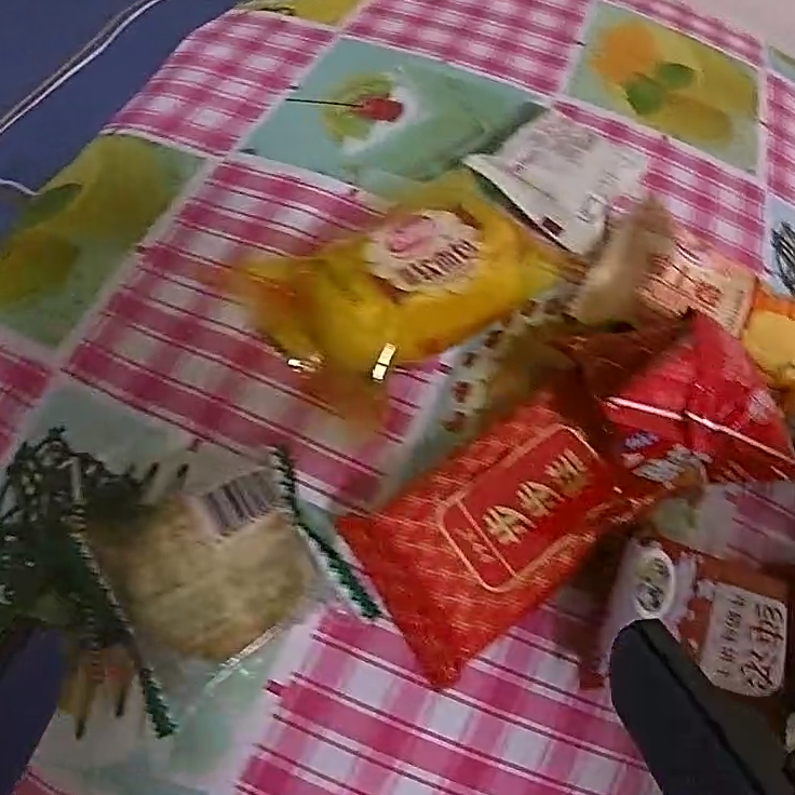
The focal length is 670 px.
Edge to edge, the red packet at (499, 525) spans 5.2 centimeters.
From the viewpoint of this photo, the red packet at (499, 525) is 19.5 centimeters away.
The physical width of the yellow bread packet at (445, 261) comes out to 4.5 centimeters.
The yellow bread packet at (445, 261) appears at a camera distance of 20.0 centimeters.
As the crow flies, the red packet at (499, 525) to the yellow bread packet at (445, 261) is 8.3 centimeters.
